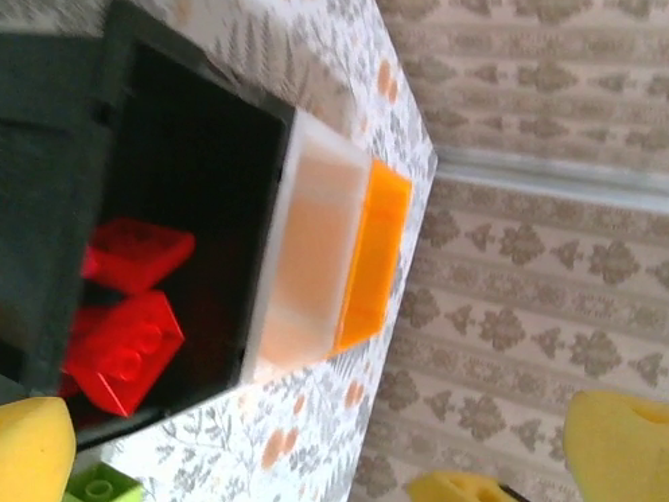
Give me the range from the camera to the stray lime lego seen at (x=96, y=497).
26.9 centimetres

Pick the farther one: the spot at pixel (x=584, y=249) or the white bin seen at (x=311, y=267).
the spot at pixel (x=584, y=249)

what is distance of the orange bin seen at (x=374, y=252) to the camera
47.5 centimetres

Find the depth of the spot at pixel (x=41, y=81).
15.3 centimetres

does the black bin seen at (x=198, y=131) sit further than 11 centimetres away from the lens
yes

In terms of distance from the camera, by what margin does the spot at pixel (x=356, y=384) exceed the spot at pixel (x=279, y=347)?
35.5 centimetres

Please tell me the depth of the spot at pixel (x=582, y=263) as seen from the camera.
83.3 centimetres

